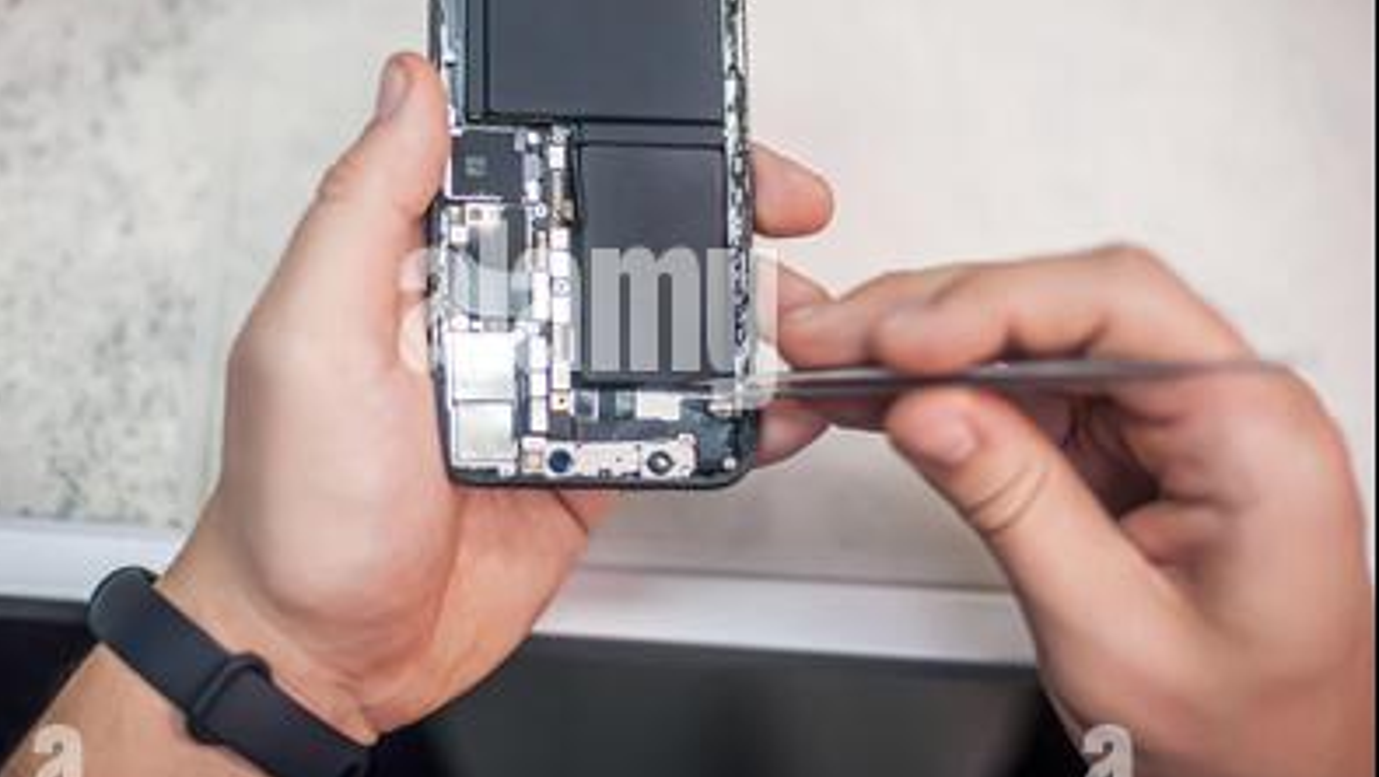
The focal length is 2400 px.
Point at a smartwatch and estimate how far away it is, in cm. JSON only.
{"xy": [222, 691], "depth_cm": 53.0}
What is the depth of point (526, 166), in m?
0.541
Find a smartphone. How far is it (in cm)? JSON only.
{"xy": [589, 173], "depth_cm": 54.0}
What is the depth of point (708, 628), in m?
0.560
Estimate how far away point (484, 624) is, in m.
0.566
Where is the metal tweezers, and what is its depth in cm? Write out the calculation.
Pixel: (981, 379)
Edge pixels: (694, 393), (1282, 365)
Size in the image = √((1282 − 694)² + (393 − 365)²) = 589 px
Real size ≈ 12.2 cm
Depth = focal length × real size / size in the image = 2400 × 12.2 / 589 = 49.7 cm
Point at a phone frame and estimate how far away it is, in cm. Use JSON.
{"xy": [439, 201], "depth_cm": 53.7}
